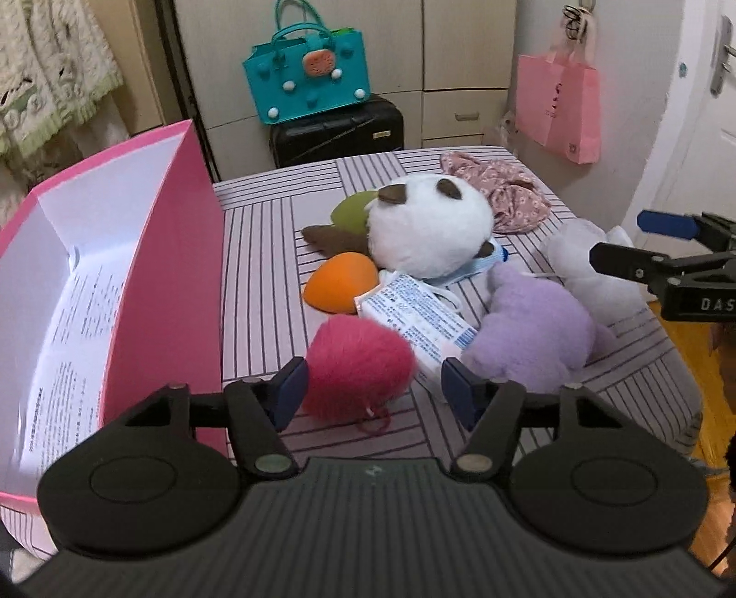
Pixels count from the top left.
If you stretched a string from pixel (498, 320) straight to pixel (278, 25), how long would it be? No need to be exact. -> It comes to 946 millimetres.
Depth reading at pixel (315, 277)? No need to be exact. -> 225 millimetres, roughly.
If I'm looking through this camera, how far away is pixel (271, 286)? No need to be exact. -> Maybe 255 millimetres.
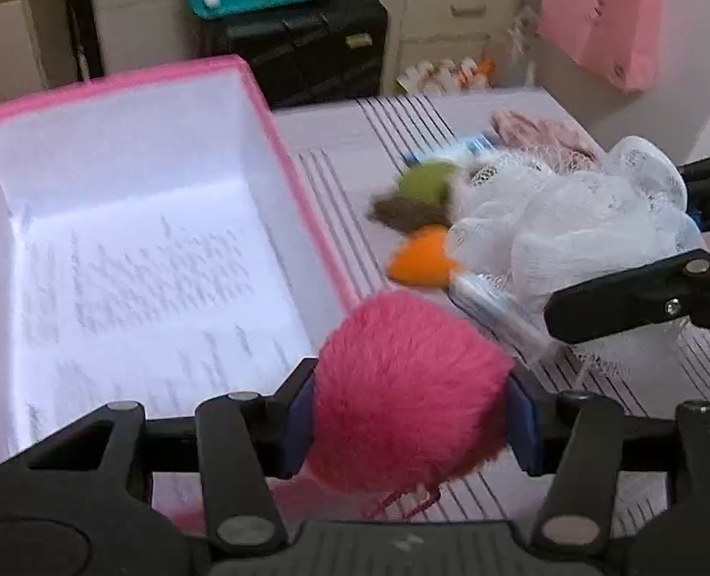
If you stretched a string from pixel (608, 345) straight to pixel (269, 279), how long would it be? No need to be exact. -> It comes to 252 millimetres.
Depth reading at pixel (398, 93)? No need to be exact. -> 1336 millimetres, roughly.
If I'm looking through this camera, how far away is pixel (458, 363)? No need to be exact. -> Maybe 141 millimetres.
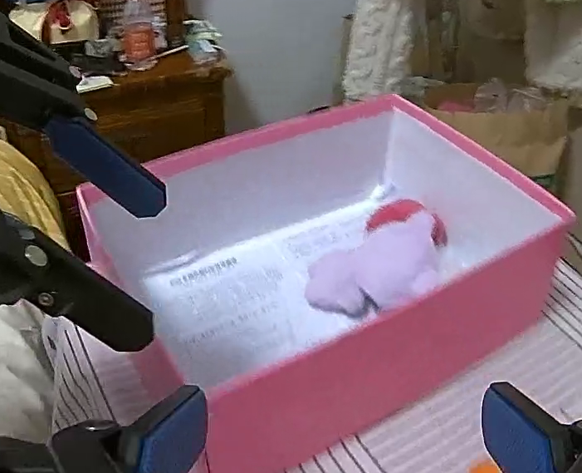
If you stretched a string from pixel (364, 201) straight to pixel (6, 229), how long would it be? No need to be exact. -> It comes to 444 millimetres.
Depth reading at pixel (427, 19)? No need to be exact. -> 1554 millimetres, roughly.
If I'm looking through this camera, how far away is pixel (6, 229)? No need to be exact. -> Maybe 156 millimetres.
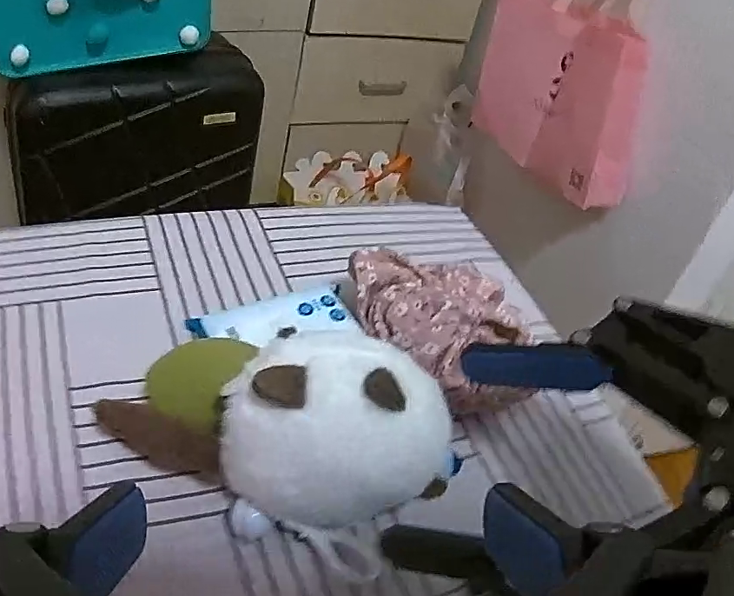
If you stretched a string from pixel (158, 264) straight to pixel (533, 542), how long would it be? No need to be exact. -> It comes to 279 millimetres.
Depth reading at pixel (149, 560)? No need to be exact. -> 223 millimetres, roughly.
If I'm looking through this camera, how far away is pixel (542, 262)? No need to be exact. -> Maybe 1082 millimetres.
